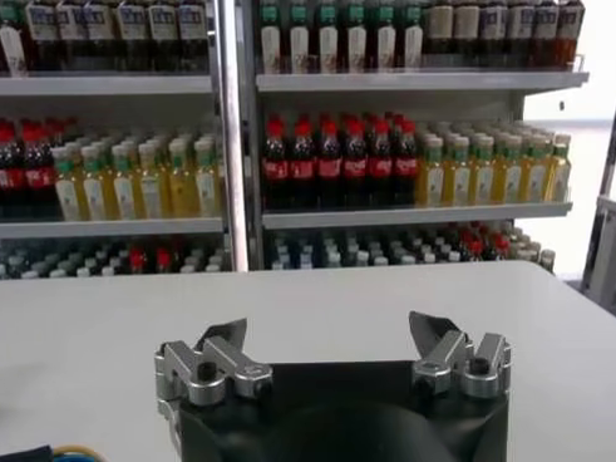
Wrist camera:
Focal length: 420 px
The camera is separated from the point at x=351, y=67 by 107.8 centimeters.
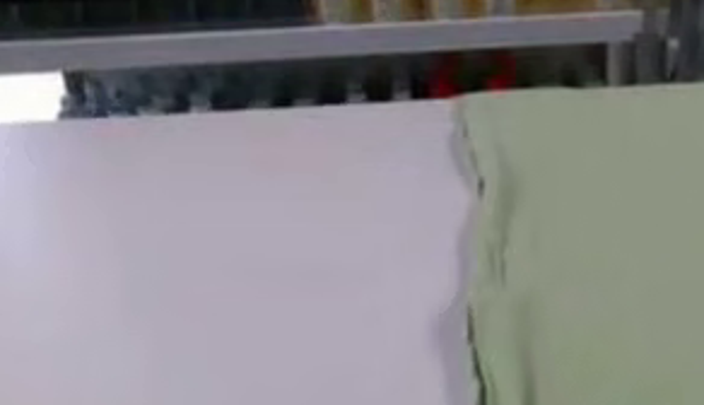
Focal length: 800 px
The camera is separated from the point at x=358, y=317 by 33.7 centimeters.
